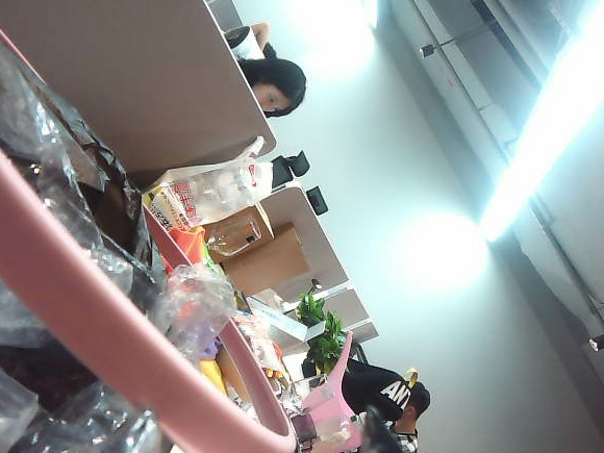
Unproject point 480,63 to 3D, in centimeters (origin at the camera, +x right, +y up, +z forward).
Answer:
(173.0, 158.3, 462.5)

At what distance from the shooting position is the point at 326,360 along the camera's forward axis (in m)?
1.54

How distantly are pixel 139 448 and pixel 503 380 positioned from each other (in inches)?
201.91

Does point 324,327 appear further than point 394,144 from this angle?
No

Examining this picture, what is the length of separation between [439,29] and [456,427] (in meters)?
3.92

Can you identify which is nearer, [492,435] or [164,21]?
[164,21]

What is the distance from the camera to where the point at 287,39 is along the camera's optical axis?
5.77 meters

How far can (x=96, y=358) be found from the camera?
0.09 m

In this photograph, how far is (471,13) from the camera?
483.4 centimetres

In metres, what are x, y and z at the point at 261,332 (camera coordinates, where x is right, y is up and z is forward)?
(-0.090, -0.240, 1.060)

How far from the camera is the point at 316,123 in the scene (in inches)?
214.36

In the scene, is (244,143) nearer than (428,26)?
Yes

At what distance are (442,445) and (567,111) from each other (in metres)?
3.18

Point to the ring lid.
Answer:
(76, 296)

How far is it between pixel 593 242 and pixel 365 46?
3.46 metres

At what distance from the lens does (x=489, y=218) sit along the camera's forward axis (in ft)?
16.11

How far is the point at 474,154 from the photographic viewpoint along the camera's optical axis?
517.3 cm

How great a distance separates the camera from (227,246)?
3.469 feet
